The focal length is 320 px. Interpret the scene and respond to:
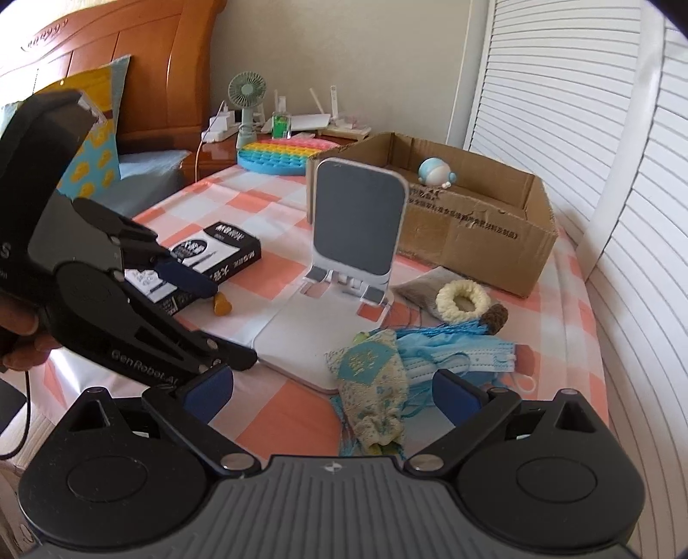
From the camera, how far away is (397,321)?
25.0cm

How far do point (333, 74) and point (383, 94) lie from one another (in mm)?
179

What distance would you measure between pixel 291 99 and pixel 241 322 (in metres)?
0.96

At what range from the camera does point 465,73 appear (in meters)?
0.80

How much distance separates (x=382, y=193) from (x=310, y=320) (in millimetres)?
105

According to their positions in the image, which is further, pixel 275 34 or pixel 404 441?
pixel 275 34

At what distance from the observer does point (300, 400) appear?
0.625 feet

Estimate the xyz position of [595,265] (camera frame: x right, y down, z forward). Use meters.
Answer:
(0.369, -0.041, 0.336)

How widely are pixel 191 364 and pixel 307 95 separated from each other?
3.419 ft

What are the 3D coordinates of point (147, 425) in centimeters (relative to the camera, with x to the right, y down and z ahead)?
(-5.1, 3.6, 7.3)

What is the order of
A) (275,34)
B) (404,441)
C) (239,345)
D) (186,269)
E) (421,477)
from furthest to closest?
(275,34) → (186,269) → (239,345) → (404,441) → (421,477)

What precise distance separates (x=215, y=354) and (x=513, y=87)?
0.88 metres

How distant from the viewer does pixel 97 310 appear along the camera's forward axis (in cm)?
10.8

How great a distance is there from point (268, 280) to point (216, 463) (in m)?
0.23

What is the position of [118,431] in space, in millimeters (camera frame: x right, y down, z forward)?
(-50, 32, 57)

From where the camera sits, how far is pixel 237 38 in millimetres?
774

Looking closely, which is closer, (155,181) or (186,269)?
(186,269)

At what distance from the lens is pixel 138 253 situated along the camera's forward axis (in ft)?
0.58

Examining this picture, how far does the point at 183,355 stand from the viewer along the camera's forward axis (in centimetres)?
13.7

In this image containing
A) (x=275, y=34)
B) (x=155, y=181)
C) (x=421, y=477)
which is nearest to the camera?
(x=421, y=477)

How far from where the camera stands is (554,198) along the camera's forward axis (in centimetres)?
48.4

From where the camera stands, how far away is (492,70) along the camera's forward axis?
692 mm

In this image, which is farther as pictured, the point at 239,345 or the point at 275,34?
the point at 275,34
